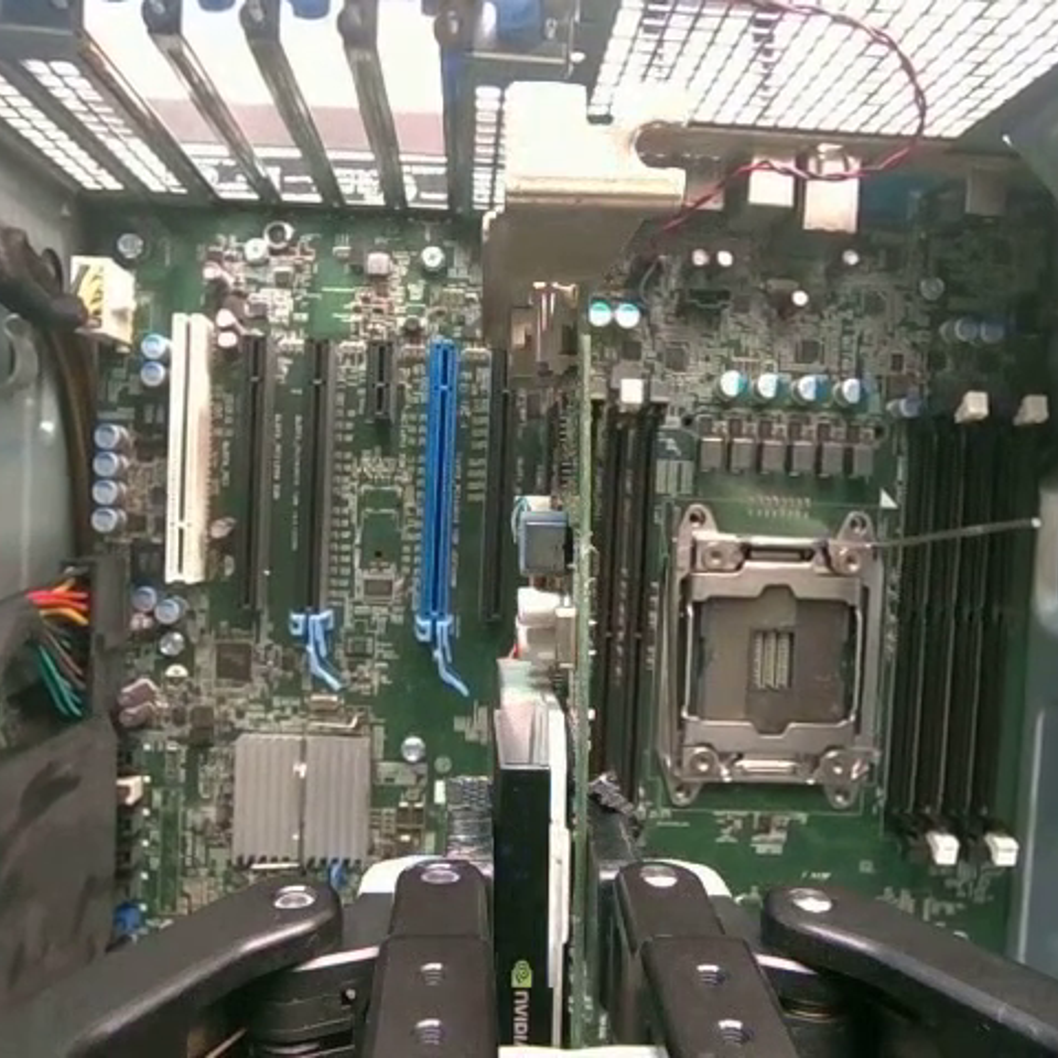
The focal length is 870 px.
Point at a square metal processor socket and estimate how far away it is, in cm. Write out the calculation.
Location: (772, 660)
Endpoints: (768, 781), (775, 537)
Apparent size = √((775 − 768)² + (781 − 537)²) = 244 px
Real size ≈ 8.3 cm
Depth = focal length × real size ÷ apparent size = 870 × 8.3 ÷ 244 = 29.6 cm
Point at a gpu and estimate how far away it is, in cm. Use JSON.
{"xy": [532, 827], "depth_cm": 12.4}
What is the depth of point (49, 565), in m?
0.275
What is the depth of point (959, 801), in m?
0.297
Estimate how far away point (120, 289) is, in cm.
27.4
